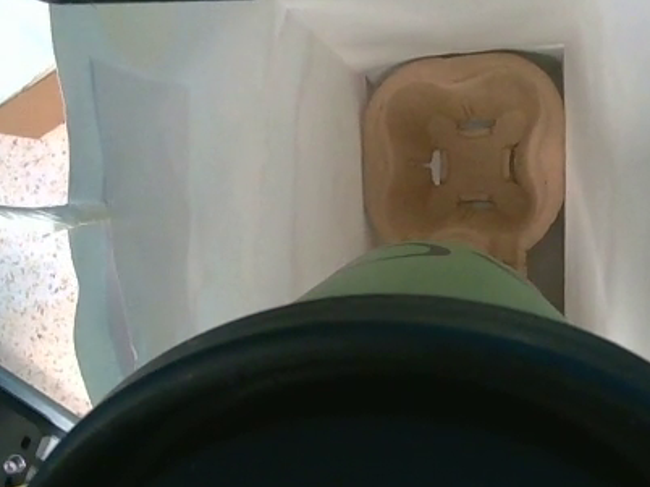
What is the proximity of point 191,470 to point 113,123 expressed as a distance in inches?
4.15

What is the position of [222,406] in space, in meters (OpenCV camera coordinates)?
(-0.011, 0.017, 0.068)

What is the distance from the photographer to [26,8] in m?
0.384

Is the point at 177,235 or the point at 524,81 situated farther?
the point at 524,81

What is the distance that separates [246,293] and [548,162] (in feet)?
0.570

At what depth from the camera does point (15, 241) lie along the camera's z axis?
0.466 meters

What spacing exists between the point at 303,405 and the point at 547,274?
0.903 ft

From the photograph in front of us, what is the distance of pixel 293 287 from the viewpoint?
0.253 m

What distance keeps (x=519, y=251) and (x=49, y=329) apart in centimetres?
33.2

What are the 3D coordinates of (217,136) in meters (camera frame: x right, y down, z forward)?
(-0.033, -0.033, 0.204)

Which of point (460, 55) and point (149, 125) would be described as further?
point (460, 55)

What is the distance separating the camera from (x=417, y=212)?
34.0 centimetres

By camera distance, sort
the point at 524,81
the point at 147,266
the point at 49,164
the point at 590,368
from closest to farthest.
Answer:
the point at 590,368
the point at 147,266
the point at 524,81
the point at 49,164

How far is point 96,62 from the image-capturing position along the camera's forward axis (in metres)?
0.145

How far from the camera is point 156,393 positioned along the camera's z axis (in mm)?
68

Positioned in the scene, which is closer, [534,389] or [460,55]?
[534,389]

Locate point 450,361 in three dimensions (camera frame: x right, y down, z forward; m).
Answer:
(0.012, 0.012, 0.062)

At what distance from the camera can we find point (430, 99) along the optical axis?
1.080 ft

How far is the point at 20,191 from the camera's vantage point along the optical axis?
46.3 centimetres

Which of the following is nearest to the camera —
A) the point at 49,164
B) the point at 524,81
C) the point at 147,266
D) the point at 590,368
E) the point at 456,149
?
the point at 590,368

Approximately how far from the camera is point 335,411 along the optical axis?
0.065m

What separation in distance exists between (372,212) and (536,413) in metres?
0.281
